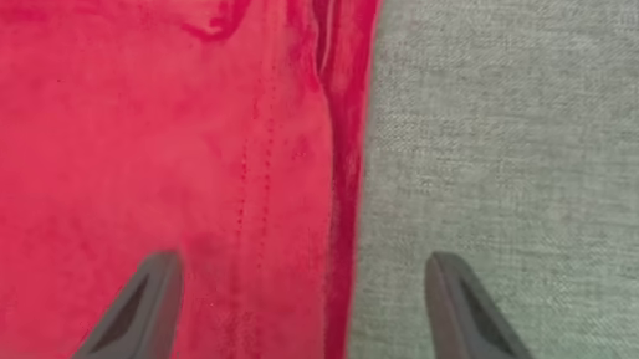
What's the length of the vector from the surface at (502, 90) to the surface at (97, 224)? about 99 mm
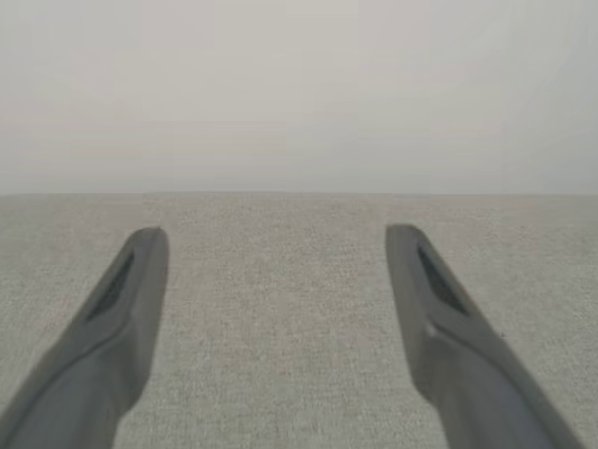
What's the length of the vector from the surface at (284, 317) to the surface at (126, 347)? about 254 mm
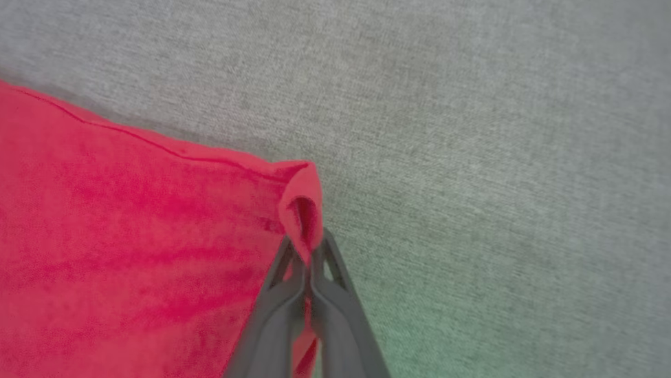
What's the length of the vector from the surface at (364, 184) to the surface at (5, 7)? about 183 mm
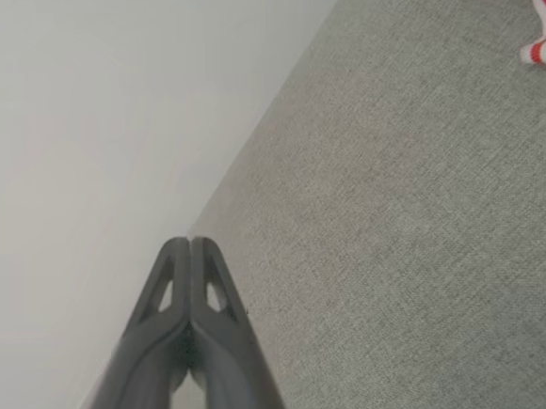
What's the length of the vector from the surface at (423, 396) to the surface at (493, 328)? about 35 mm
